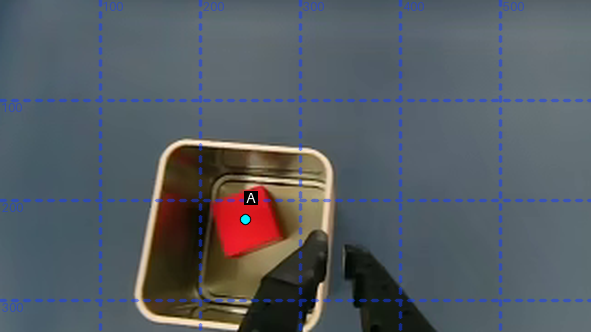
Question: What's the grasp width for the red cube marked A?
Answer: Probably around 35 millimeters.

